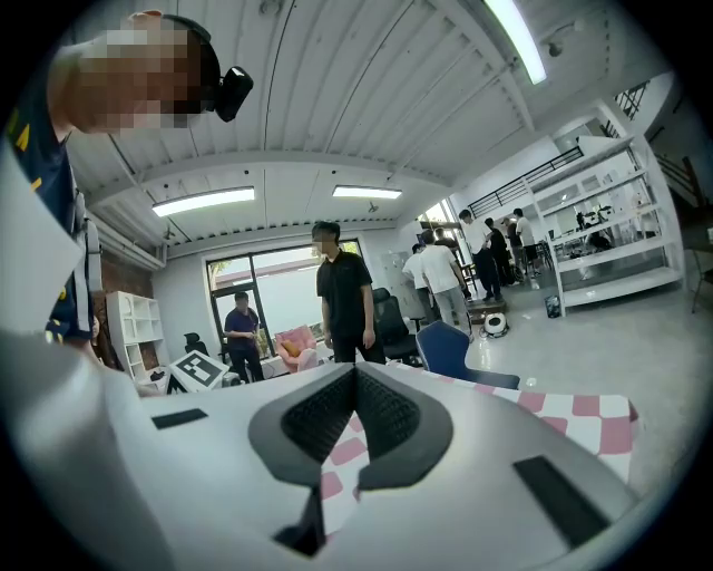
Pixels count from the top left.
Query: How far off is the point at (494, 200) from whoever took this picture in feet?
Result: 19.4
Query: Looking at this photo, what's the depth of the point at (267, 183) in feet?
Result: 6.5
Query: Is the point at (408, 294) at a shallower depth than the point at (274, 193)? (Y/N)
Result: N
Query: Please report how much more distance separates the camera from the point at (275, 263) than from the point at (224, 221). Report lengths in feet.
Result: 3.5
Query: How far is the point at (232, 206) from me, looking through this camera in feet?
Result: 7.0
